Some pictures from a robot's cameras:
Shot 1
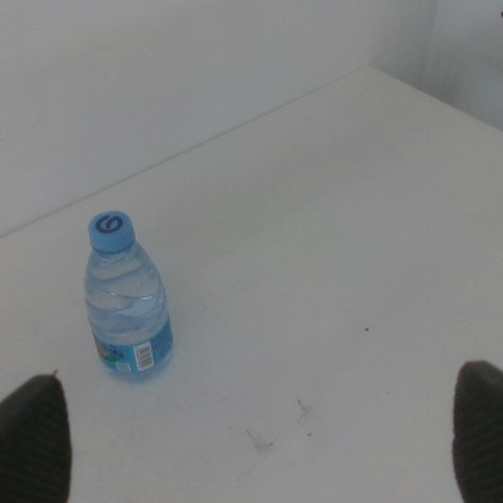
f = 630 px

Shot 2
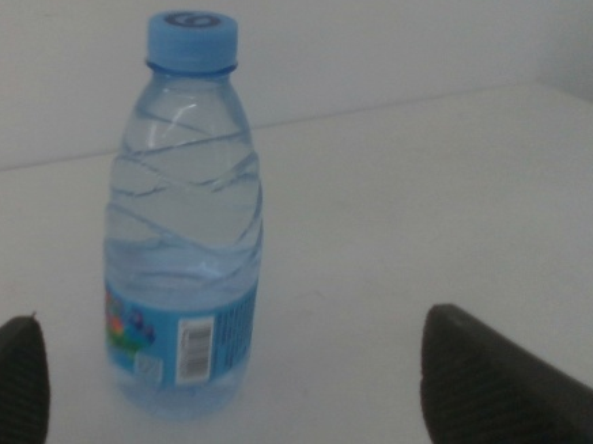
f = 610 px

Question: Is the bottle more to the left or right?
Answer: Left

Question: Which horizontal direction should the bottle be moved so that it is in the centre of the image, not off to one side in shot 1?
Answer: Right

